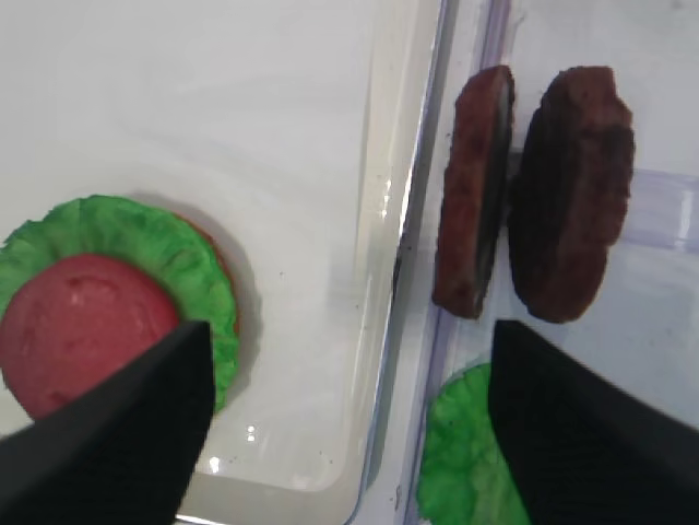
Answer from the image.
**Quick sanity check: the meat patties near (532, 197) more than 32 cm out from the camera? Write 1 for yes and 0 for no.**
0

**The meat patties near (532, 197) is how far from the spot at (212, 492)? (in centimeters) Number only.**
21.0

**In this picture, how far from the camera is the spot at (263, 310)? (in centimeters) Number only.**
26.0

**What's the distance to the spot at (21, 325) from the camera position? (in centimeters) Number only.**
23.8

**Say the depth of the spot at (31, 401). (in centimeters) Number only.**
23.9

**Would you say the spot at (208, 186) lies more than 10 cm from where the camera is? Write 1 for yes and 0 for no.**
1

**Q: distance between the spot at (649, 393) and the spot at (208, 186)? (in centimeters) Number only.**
23.1

